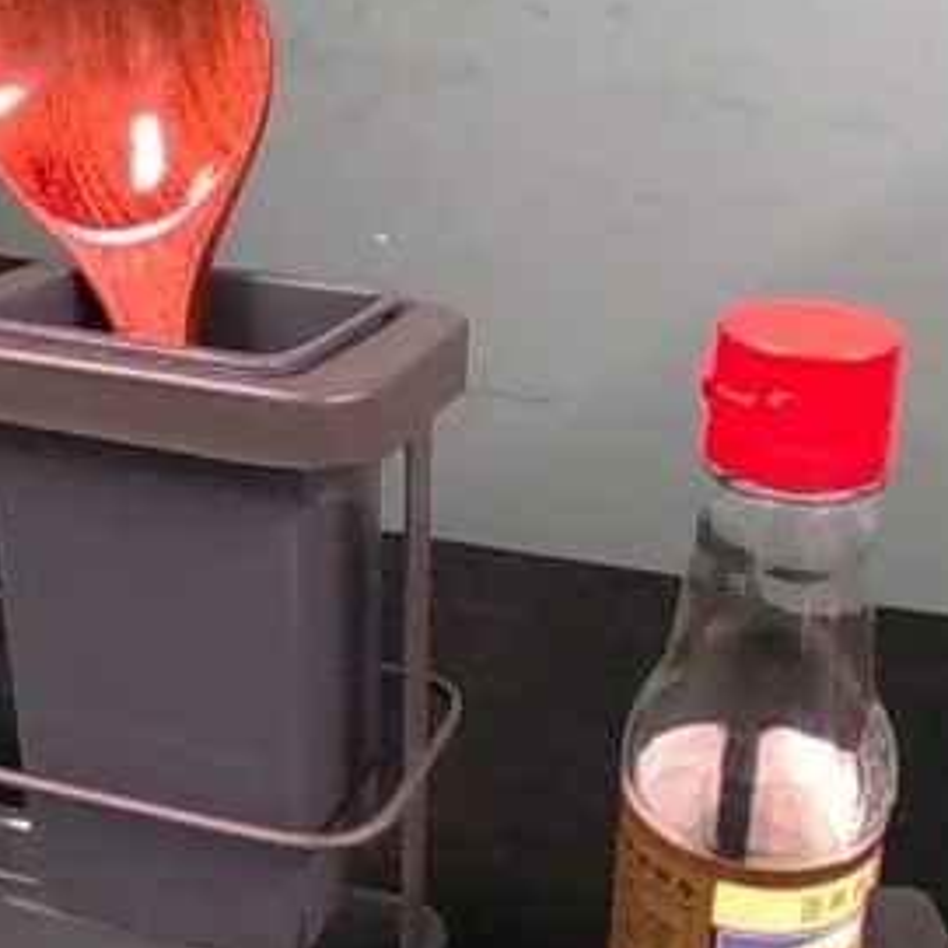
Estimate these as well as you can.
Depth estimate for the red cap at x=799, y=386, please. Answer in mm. around 200 millimetres
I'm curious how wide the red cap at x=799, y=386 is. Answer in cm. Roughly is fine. around 3 centimetres
